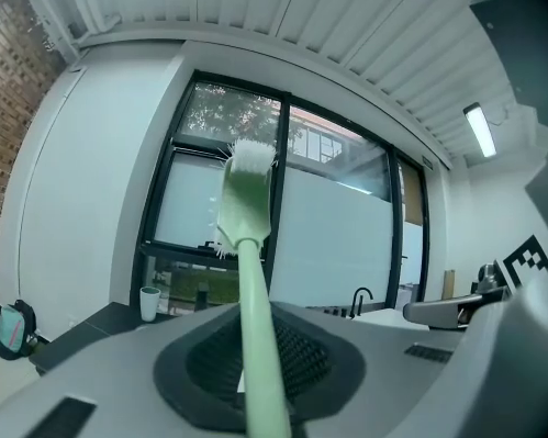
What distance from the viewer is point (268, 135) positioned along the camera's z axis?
2121 millimetres

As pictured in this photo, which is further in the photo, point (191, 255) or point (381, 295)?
point (381, 295)

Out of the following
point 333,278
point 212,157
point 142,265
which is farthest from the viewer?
point 333,278

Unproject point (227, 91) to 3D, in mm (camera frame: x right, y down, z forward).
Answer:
(-628, -1856, 1991)

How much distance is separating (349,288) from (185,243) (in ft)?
7.915

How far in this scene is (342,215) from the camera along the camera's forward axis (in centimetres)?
245.9

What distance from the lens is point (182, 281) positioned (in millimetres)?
1578

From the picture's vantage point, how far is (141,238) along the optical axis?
1387 millimetres

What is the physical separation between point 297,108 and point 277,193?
64.26 inches

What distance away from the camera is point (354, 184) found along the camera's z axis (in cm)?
266.2

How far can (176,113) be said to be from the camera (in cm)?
162.9

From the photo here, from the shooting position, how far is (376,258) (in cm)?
267.5

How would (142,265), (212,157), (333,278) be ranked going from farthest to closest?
(333,278)
(212,157)
(142,265)

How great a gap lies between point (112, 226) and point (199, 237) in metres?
0.874

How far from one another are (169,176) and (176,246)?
2.667 feet

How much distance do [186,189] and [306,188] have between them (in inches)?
61.42

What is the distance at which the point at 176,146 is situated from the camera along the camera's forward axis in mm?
1626

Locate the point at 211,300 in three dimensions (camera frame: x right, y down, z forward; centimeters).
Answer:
(-68.6, 91.7, 165.6)

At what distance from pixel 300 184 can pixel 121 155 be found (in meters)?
2.061

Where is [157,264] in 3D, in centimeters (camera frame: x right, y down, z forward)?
(-125.1, 49.4, 150.4)

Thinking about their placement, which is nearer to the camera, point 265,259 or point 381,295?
point 265,259

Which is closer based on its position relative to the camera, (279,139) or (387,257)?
(279,139)

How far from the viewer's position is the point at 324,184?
240.0cm
